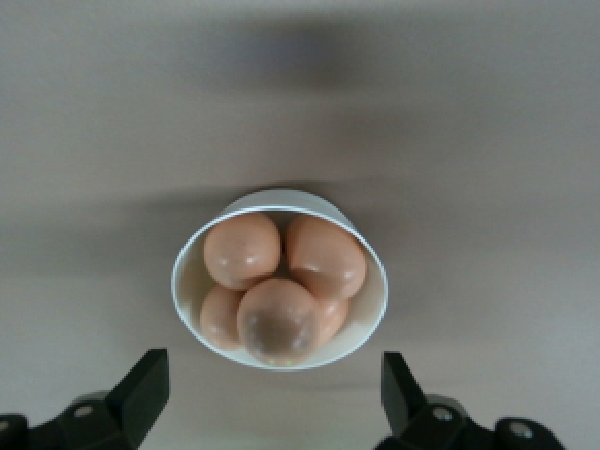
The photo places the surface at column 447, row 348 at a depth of 29.2cm.
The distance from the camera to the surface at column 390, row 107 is 19.3cm.
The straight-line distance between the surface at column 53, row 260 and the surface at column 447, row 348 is 30.1cm.
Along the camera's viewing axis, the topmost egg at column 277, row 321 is 17.6cm out.
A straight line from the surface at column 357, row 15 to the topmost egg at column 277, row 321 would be 15.1cm long.
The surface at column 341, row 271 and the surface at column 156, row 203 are 12.1cm apart.
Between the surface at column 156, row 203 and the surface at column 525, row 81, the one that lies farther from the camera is the surface at column 156, row 203.
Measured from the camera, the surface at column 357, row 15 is 17.1cm away.
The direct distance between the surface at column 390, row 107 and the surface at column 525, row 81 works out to 7.0cm.
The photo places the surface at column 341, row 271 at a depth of 18.7cm.
